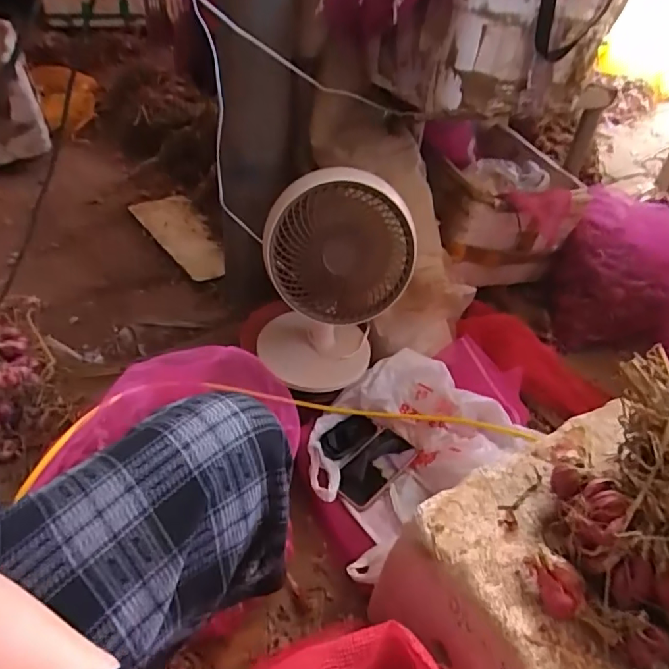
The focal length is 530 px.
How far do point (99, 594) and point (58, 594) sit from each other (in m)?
0.026

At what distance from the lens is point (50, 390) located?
0.943 m

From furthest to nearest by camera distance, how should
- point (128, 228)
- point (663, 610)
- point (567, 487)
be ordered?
point (128, 228), point (567, 487), point (663, 610)

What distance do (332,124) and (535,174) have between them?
64.3 cm

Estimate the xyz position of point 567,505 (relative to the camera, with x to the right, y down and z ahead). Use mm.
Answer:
(229, 168, 516)

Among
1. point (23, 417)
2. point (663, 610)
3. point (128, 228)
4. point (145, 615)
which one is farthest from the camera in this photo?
point (128, 228)

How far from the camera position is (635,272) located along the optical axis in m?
1.362

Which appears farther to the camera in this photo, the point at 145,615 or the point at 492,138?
the point at 492,138

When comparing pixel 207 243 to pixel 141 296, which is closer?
pixel 141 296

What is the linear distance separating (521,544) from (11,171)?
1.739 m

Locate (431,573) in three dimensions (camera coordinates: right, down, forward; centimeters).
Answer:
(10.3, 25.5, 55.8)

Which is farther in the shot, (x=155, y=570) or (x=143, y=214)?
(x=143, y=214)

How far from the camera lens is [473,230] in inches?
47.80

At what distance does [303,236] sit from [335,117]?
1.155 ft

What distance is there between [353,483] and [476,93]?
2.864 ft

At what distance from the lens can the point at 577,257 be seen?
1.362 metres

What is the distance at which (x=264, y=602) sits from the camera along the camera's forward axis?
743 mm

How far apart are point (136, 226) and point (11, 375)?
0.792 m

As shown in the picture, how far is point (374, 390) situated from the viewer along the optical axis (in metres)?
0.957

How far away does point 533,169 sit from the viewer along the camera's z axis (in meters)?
1.401

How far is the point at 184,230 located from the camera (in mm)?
1583

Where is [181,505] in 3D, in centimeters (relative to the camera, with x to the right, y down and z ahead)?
(-11.7, 13.1, 39.9)

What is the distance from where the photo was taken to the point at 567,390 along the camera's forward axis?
1242mm
